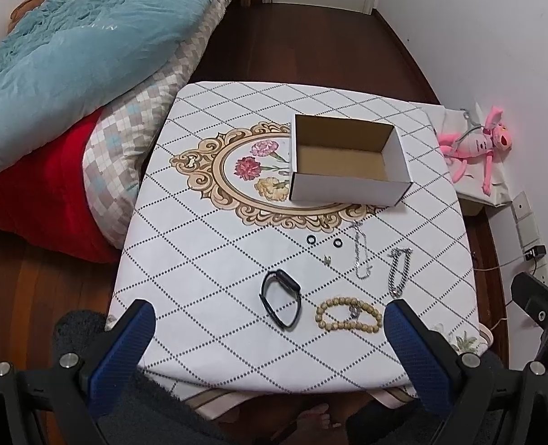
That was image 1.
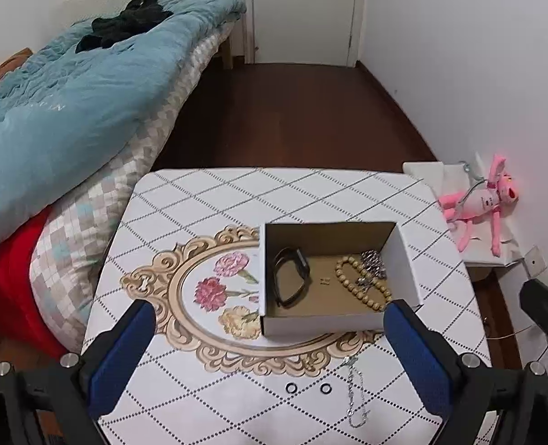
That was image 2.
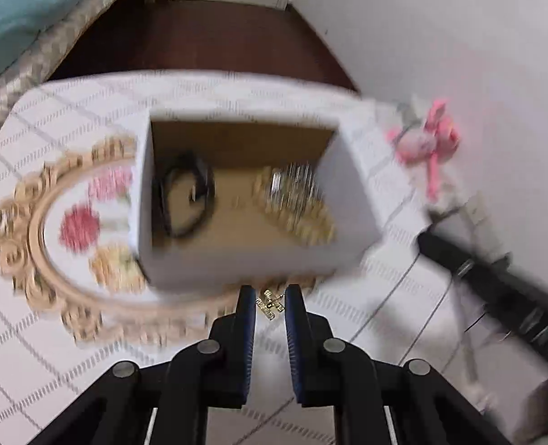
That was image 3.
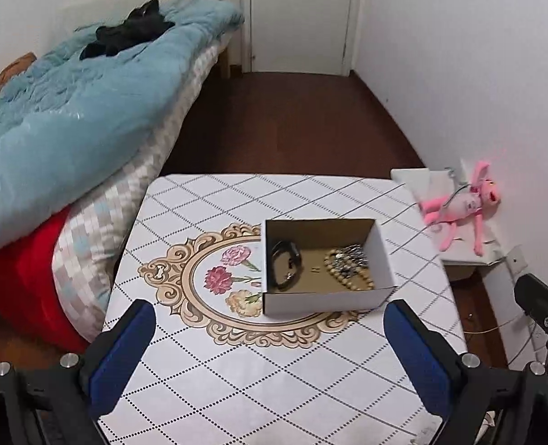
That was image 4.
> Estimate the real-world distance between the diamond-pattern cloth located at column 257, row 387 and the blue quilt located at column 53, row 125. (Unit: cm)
57.7
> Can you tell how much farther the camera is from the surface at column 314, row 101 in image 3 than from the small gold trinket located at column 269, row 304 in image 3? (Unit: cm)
15.5
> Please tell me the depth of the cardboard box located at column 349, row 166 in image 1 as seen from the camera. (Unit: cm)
45.2
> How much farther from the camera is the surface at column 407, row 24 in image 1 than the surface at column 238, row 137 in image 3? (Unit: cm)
106.4
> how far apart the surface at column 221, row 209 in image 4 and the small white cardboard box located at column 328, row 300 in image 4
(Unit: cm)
25.9
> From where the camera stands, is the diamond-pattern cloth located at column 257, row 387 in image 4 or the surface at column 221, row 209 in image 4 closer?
diamond-pattern cloth located at column 257, row 387 in image 4
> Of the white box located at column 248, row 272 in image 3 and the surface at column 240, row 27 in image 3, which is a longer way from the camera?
surface at column 240, row 27 in image 3
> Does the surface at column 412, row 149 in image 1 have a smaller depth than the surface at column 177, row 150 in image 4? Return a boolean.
True
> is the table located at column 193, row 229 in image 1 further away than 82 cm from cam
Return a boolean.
False
